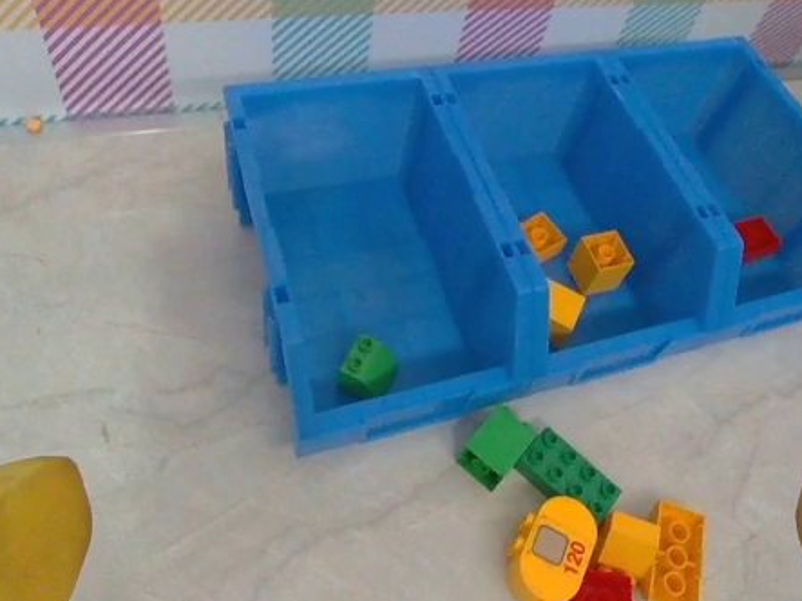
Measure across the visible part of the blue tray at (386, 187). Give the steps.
Real span: about 24.5 cm
Edge pixels: (523, 60), (598, 375)
Apparent span = sqrt((598 - 523)^2 + (375 - 60)^2) = 324 px
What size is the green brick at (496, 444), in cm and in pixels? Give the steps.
Real span: about 4.8 cm
Edge pixels: (471, 475), (518, 420)
Apparent span = sqrt((518 - 471)^2 + (475 - 420)^2) = 72 px
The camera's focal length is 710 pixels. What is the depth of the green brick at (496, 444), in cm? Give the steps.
Depth = focal length * real span / apparent span = 710 * 4.8 / 72 = 47.3 cm
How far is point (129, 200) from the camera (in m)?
0.55
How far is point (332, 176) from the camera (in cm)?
57.9
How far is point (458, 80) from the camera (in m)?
0.55
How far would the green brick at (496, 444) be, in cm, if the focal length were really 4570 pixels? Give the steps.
Depth = focal length * real span / apparent span = 4570 * 4.8 / 72 = 304.7 cm
